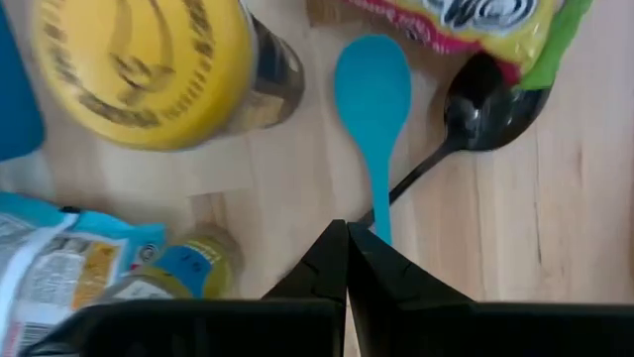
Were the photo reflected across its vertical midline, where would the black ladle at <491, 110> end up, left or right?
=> Left
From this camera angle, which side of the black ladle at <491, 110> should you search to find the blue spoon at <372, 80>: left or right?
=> Left
